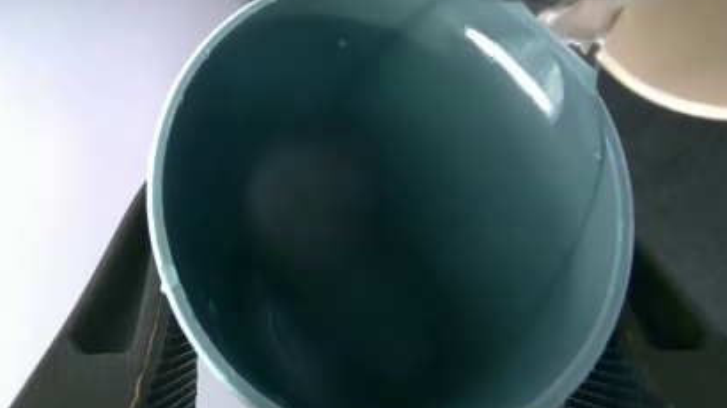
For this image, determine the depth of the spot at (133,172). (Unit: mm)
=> 342 mm.
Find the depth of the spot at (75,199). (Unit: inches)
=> 12.7 in.
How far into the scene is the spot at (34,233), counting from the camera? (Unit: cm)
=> 30.8 cm.
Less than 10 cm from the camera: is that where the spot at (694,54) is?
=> No.
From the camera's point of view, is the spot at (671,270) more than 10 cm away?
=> Yes.
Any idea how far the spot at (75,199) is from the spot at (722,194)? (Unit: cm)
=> 32.2 cm.
